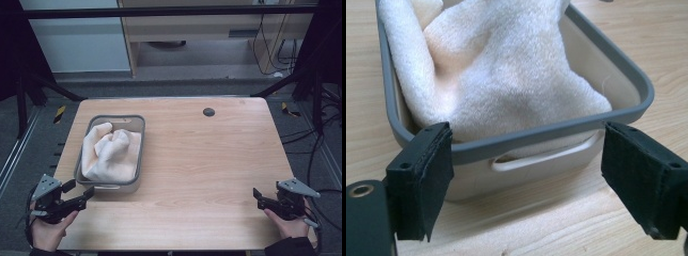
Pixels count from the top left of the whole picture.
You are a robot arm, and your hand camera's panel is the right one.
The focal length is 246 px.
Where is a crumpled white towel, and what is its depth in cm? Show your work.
Pixel: (500, 61)
Endpoints: (395, 72), (561, 37)
Size in the image = √((561 − 395)² + (72 − 37)²) = 170 px
Real size ≈ 11.3 cm
Depth = focal length × real size / size in the image = 246 × 11.3 / 170 = 16.4 cm
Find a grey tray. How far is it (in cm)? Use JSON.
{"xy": [625, 74], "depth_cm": 21.1}
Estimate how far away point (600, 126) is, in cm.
16.5
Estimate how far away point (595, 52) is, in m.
0.238
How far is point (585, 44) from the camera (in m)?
0.248
